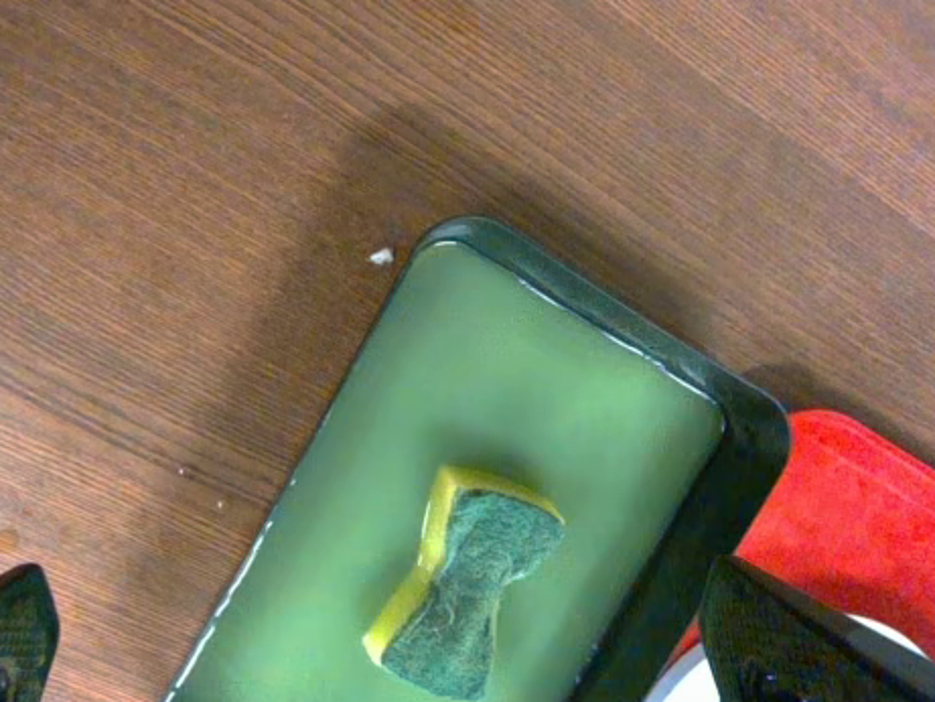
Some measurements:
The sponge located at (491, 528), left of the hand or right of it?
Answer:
right
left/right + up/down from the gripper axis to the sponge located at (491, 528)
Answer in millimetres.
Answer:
right by 46 mm; down by 113 mm
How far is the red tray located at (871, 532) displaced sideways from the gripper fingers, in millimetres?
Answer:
right by 255 mm
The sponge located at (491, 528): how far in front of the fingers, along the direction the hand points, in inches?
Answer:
roughly 5.9 in
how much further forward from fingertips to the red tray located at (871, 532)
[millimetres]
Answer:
roughly 197 mm
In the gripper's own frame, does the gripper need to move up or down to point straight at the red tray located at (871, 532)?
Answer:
down
